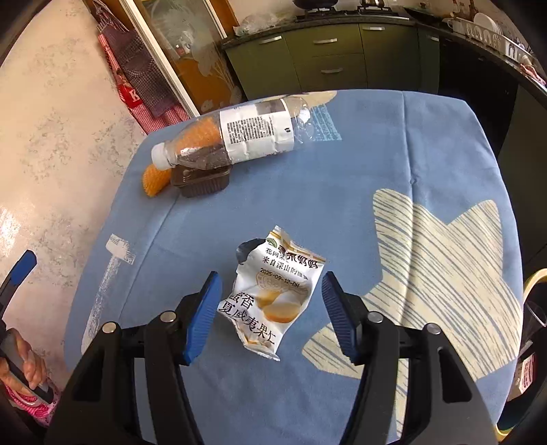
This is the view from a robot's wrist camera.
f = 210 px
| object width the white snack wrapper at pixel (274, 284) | 5.0cm. |
